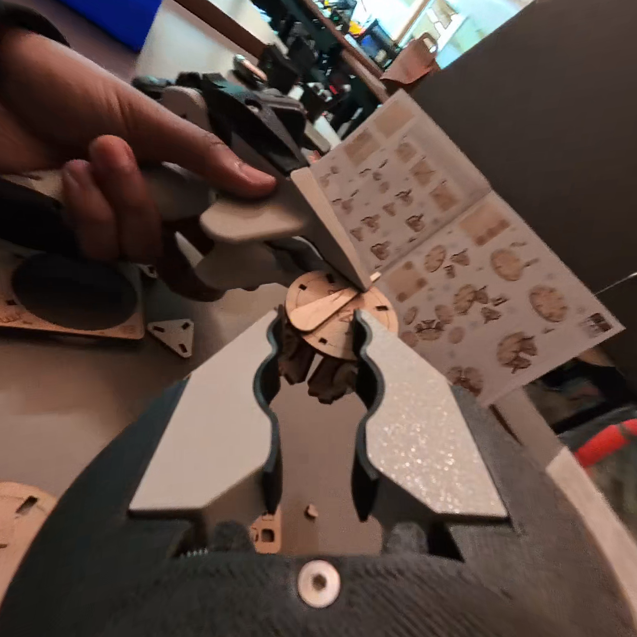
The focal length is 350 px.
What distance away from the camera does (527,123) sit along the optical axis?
0.402 metres

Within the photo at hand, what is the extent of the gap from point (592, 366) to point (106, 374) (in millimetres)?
2066

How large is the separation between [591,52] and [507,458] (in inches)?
20.32

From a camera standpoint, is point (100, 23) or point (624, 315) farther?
point (100, 23)

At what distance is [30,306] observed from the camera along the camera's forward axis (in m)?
0.169

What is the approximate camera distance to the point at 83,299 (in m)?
0.188

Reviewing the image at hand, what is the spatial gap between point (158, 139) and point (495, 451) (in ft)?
0.566

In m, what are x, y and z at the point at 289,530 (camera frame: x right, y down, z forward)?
(-0.015, 0.113, 0.177)

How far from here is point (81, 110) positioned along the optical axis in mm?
152

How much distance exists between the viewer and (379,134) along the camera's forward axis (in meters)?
0.438

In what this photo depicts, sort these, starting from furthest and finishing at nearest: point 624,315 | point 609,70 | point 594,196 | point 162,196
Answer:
1. point 609,70
2. point 594,196
3. point 624,315
4. point 162,196

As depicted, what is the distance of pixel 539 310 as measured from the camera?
0.331 meters

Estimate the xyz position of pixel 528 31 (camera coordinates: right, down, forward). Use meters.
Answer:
(0.244, -0.329, 0.430)

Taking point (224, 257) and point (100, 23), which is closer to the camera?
point (224, 257)

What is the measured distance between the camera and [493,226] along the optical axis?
0.364 meters

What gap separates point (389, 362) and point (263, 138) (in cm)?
13.0

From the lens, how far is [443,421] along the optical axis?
80 millimetres
